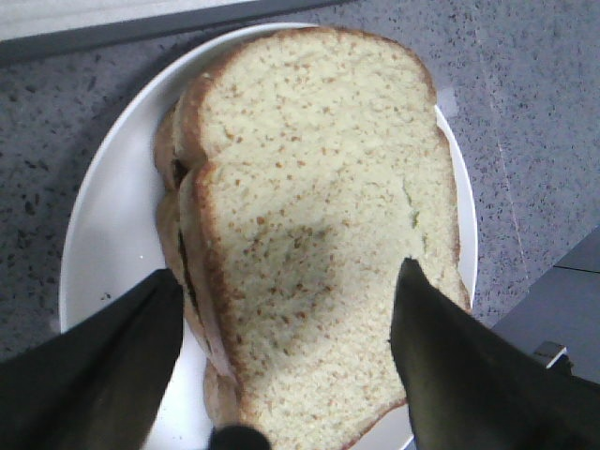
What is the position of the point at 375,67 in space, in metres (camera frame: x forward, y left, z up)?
(0.161, -0.026, 0.048)

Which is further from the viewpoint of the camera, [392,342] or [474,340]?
[392,342]

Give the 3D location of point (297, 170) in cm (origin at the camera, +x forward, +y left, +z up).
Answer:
(14.6, 0.1, 1.1)

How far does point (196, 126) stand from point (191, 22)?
5.4cm

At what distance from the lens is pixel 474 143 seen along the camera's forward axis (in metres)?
0.259

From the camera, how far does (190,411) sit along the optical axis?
0.544 feet

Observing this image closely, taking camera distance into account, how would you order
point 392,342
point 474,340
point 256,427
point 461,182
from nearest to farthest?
point 474,340 → point 392,342 → point 256,427 → point 461,182

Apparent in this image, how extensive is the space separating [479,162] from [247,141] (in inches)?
6.78

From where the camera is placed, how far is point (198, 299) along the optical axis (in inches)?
5.70

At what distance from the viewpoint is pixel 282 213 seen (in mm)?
144

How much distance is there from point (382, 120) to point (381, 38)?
28 mm

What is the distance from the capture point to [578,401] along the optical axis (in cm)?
6.8

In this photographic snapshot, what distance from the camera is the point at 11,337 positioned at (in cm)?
14.0

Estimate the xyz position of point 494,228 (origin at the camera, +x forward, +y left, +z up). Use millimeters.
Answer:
(272, -114, -14)

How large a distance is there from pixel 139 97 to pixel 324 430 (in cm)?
12.4

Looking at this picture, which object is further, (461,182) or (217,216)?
(461,182)

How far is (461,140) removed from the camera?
25.3 cm

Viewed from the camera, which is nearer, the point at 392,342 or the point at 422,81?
the point at 392,342

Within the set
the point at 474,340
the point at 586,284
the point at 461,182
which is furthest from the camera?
the point at 586,284

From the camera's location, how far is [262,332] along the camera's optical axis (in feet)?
0.466

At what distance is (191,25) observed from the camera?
16.2 cm

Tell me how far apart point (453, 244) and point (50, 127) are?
0.501 feet

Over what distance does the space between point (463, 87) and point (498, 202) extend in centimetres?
7.2
